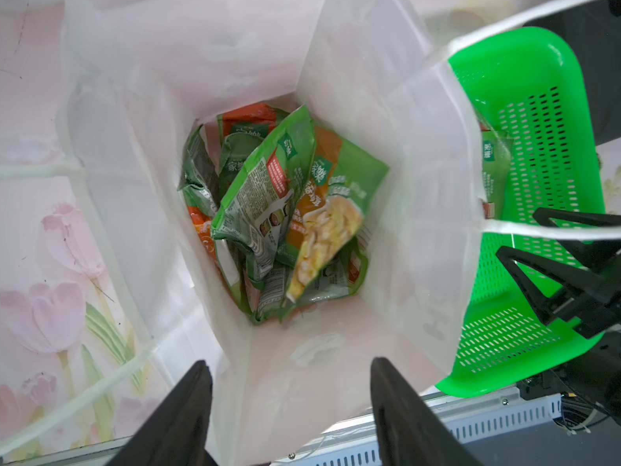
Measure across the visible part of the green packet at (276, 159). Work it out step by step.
Physical size ≈ 13.3 cm
Edge pixels: (240, 249), (296, 110)
Apparent size = √((296 − 240)² + (249 − 110)²) = 150 px
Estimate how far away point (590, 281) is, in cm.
23.4
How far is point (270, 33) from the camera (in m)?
0.163
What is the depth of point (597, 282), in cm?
23.1
